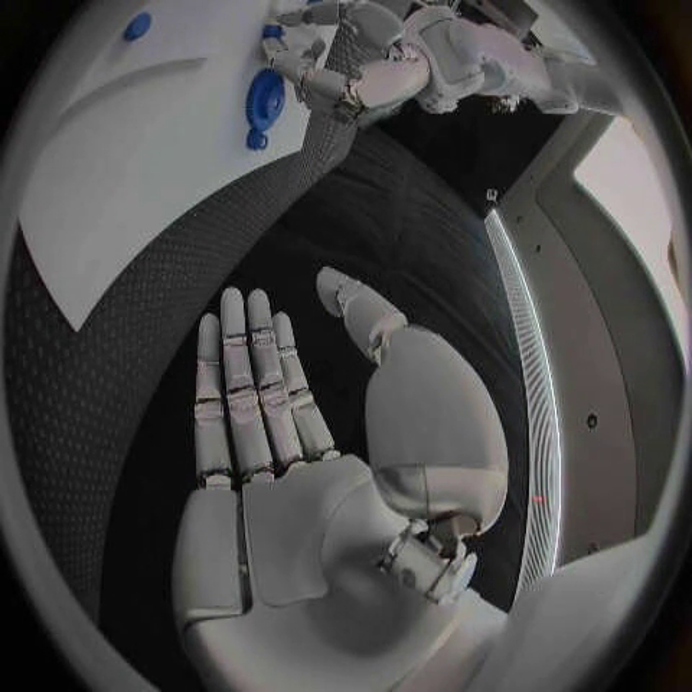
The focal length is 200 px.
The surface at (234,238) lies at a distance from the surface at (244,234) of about 2.6 centimetres.
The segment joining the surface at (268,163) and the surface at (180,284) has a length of 18.8 centimetres.
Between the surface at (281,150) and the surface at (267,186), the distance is 5.2 centimetres.
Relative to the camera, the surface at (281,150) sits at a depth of 24.0 centimetres.
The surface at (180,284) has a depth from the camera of 17.7 centimetres.
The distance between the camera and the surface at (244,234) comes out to 26.8 centimetres.
